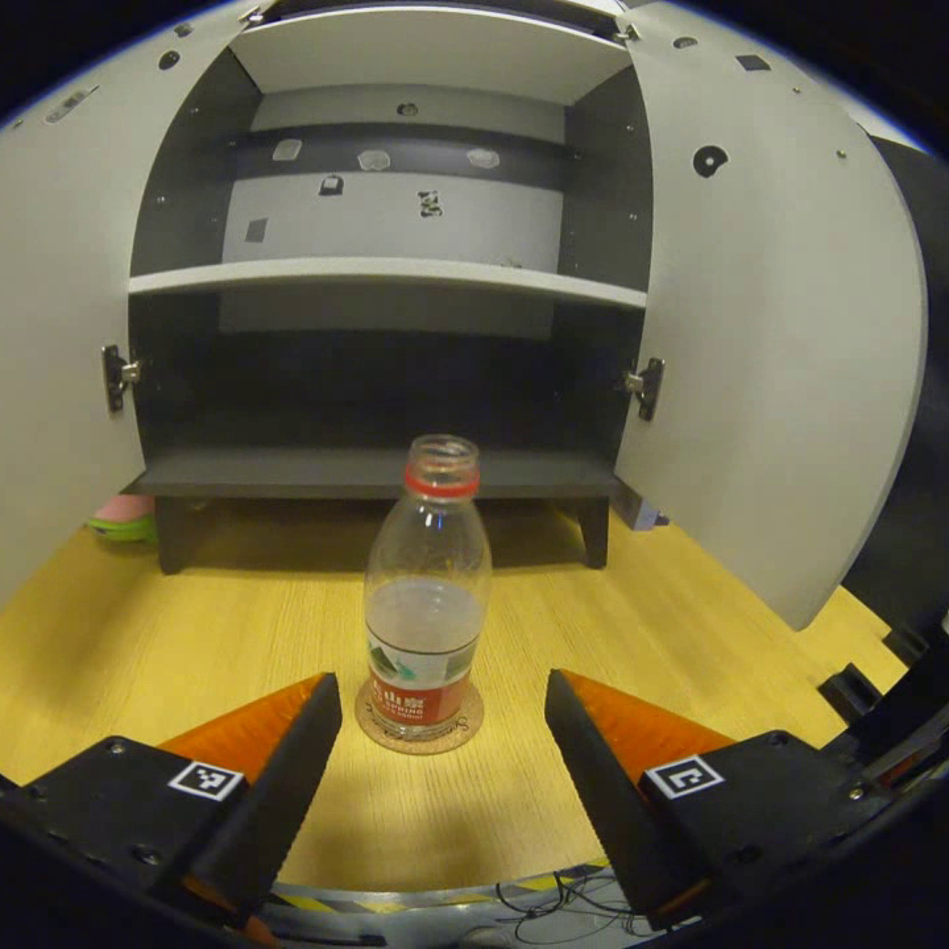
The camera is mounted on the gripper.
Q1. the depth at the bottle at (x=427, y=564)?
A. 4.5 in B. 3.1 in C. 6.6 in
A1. C.

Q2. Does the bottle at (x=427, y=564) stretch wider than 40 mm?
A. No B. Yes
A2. B.

